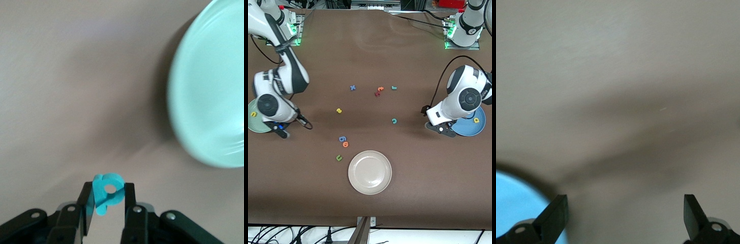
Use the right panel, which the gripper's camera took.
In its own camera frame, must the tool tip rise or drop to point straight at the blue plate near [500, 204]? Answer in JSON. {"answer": "down"}
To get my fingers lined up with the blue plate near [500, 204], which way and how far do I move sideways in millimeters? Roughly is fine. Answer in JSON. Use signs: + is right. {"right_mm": -151}
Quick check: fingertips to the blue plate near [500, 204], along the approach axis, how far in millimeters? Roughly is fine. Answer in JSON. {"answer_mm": 60}
